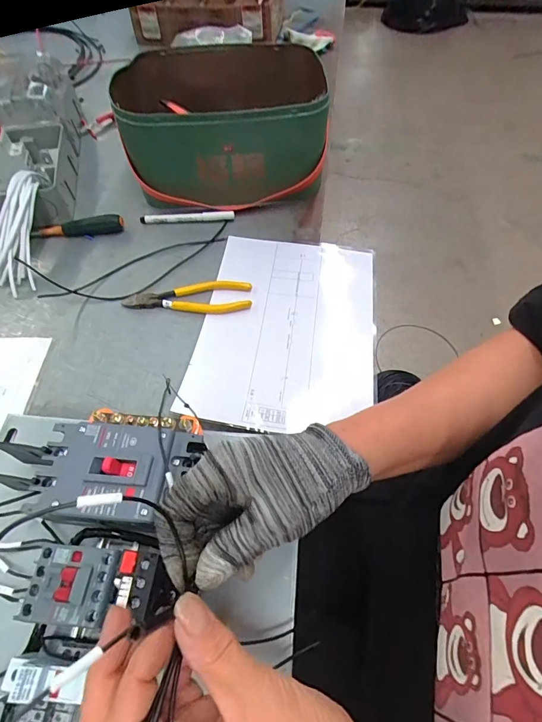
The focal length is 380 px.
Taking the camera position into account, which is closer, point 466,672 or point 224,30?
point 466,672

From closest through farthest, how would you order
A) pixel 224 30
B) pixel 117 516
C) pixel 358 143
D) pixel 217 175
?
pixel 117 516 → pixel 217 175 → pixel 224 30 → pixel 358 143

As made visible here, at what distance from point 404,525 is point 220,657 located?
314 mm

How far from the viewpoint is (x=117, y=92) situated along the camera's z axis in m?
0.580

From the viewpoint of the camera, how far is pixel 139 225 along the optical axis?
56.6cm

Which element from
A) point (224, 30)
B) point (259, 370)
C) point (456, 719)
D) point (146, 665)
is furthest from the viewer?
point (224, 30)

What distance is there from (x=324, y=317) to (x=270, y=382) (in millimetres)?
122

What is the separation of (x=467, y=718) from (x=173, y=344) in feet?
1.310

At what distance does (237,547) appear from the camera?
0.216 m

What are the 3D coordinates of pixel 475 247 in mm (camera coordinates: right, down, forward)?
(765, -425, 1417)

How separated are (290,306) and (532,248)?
4.521 feet

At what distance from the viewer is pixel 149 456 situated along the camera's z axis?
0.305 m

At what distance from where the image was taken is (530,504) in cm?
18.8

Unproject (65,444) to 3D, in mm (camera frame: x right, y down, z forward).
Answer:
(-175, 71, 323)

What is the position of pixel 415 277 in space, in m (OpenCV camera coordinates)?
(0.504, -0.292, 1.327)

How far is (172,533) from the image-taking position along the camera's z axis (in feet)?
0.705

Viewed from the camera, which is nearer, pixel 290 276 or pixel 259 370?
pixel 259 370

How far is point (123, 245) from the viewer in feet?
1.808

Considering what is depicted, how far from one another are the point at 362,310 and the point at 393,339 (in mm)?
775

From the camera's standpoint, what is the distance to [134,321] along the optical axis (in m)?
0.476

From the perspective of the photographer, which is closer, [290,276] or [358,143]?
[290,276]

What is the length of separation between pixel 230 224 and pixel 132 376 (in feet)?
0.884

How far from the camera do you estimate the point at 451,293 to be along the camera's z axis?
130.5cm
